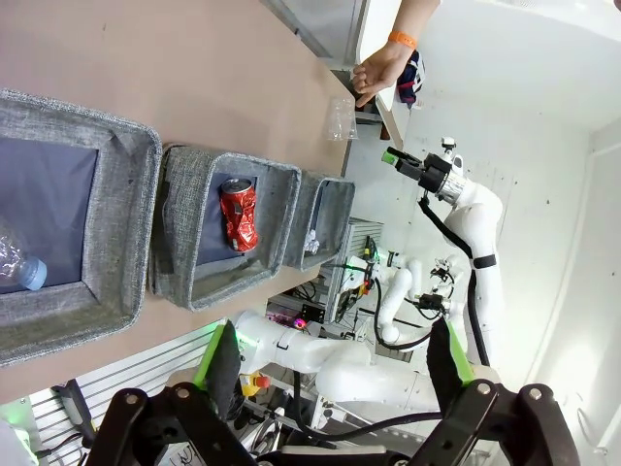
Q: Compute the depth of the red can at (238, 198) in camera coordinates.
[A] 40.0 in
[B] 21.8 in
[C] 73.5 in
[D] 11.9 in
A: B
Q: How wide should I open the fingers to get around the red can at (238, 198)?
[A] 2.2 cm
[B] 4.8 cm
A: B
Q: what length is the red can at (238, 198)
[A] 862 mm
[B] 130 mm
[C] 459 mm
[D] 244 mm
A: B
